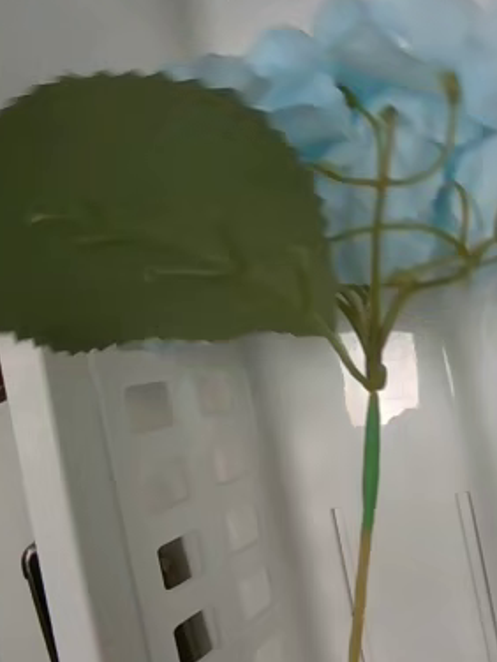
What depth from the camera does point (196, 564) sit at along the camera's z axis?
224mm

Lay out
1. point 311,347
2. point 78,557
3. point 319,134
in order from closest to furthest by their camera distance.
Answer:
1. point 78,557
2. point 319,134
3. point 311,347

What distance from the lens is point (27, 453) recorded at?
0.622 feet

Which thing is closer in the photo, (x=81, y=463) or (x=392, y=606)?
(x=81, y=463)

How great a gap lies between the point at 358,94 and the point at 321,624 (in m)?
0.195

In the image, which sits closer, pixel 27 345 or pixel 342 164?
pixel 27 345

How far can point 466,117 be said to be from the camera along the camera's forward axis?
0.740 feet

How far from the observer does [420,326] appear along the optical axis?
0.248m

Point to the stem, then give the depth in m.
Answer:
[363,544], 0.249 m

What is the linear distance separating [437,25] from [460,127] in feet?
0.124

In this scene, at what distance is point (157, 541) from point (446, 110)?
166 millimetres

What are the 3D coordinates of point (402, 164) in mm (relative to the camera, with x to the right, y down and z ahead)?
(51, -54, 229)

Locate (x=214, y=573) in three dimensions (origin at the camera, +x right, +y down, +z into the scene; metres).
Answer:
(-0.012, 0.082, 0.230)

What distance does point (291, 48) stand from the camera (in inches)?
9.44

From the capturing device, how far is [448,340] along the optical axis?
0.244 meters

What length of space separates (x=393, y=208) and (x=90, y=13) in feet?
0.401

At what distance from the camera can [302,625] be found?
10.29 inches

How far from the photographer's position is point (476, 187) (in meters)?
0.225
